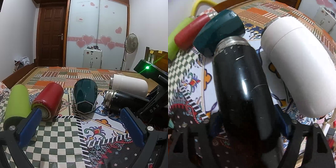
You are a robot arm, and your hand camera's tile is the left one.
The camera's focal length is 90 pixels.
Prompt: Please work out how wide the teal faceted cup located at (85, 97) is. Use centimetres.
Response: 6.3 cm

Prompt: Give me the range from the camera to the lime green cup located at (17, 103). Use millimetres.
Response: 158 mm

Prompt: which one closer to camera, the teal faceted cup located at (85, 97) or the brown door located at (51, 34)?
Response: the teal faceted cup

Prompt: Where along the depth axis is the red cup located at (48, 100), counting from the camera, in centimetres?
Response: 19.8 cm

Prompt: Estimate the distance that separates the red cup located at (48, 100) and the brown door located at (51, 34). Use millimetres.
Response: 2737 mm

